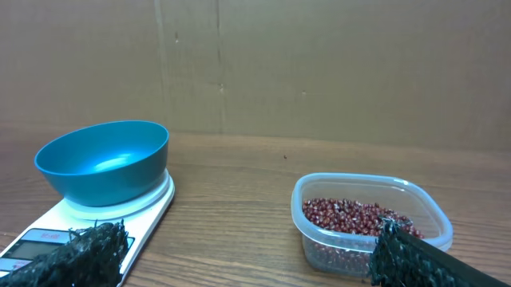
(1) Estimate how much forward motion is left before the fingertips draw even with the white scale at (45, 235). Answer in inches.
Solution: 6.4 inches.
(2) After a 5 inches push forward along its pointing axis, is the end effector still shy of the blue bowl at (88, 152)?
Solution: Yes.
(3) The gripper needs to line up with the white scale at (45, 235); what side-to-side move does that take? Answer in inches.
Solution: 10.0 inches left.
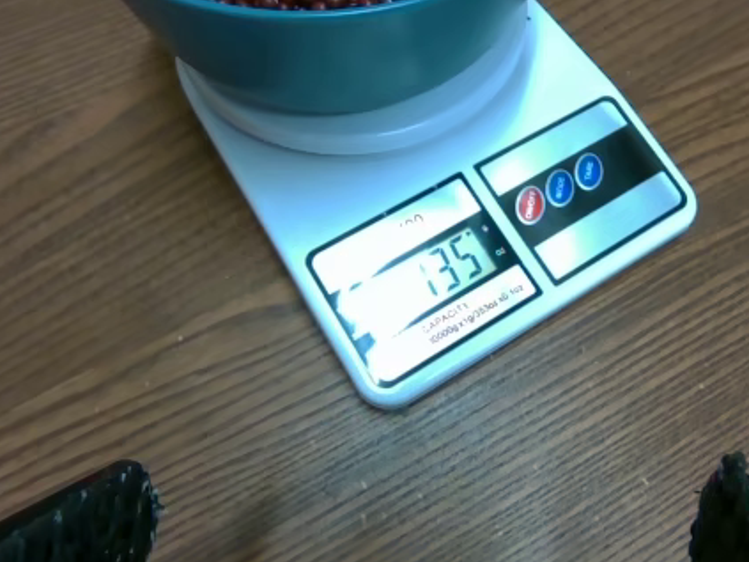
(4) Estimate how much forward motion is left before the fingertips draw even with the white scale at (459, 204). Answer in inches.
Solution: 5.4 inches.
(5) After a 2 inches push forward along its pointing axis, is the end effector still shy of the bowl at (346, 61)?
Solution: Yes.
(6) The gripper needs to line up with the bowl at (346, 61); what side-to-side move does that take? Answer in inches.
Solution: 1.0 inches left.
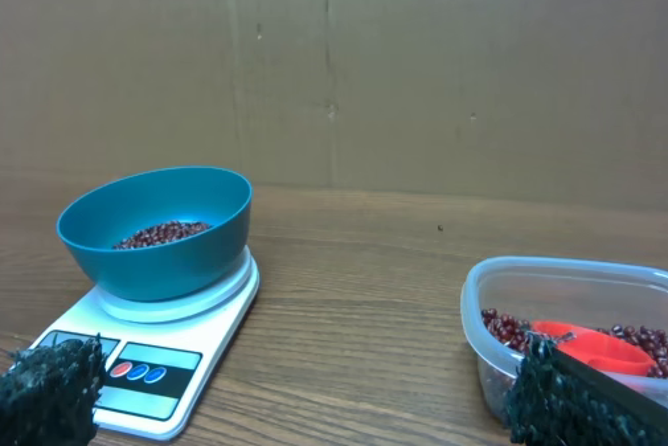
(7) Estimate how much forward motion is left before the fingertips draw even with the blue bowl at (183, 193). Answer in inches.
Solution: 13.8 inches.
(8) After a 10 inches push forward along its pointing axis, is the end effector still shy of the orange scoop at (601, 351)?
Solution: No.
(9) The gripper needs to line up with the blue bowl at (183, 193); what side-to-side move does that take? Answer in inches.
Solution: 5.6 inches left.
